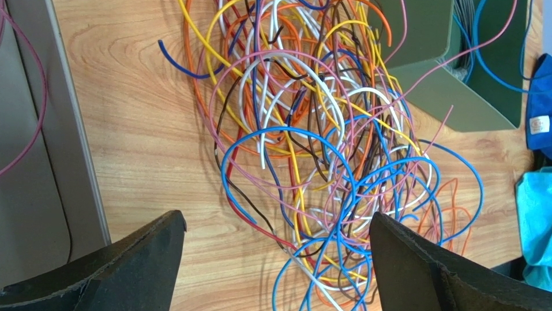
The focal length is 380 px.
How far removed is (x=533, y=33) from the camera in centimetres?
63.5

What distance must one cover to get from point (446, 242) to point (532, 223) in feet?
0.92

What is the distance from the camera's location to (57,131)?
15.0cm

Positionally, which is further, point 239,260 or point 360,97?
point 360,97

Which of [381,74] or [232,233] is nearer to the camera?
[232,233]

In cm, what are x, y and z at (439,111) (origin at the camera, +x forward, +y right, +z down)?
(35.3, 15.4, -4.1)

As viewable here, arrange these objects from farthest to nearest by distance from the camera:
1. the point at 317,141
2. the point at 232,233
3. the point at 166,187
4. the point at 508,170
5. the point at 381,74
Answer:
the point at 508,170, the point at 381,74, the point at 317,141, the point at 232,233, the point at 166,187

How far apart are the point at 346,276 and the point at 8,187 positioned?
0.21 metres

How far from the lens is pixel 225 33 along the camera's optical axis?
20.9 cm

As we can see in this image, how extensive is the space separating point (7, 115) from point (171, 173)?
71 millimetres

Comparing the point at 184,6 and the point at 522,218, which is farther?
the point at 522,218

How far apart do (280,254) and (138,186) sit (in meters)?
0.10

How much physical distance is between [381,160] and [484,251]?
0.30m

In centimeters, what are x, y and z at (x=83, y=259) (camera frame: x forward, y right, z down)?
(9.2, -4.8, 2.6)

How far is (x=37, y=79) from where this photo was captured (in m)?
0.15

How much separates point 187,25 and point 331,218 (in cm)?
15.3

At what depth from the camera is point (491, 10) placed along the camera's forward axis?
1.410 ft

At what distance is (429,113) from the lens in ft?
1.21

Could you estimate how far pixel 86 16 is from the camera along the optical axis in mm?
165

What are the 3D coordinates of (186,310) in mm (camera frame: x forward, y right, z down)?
(190, -47, 80)

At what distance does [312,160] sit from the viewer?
0.25 m

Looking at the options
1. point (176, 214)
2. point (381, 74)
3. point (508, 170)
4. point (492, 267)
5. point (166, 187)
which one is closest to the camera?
point (176, 214)

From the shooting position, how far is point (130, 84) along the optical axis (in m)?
0.18
